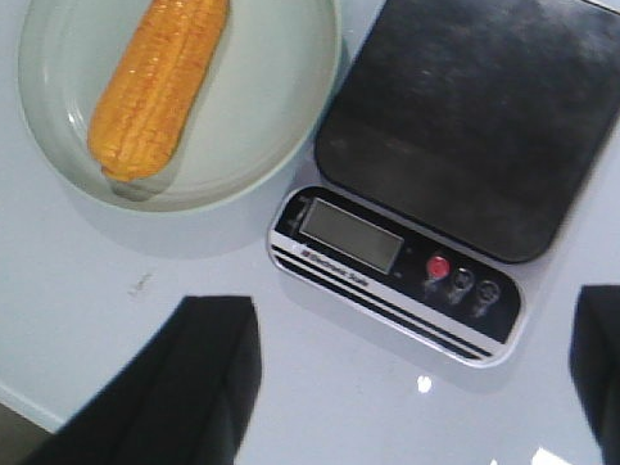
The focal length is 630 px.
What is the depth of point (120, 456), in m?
0.074
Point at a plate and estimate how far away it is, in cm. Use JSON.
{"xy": [271, 76], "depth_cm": 37.9}
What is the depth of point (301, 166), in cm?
35.3
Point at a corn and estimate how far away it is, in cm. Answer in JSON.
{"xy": [145, 102], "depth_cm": 34.6}
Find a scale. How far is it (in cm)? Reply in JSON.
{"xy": [476, 105], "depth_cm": 33.0}
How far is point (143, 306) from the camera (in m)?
0.380
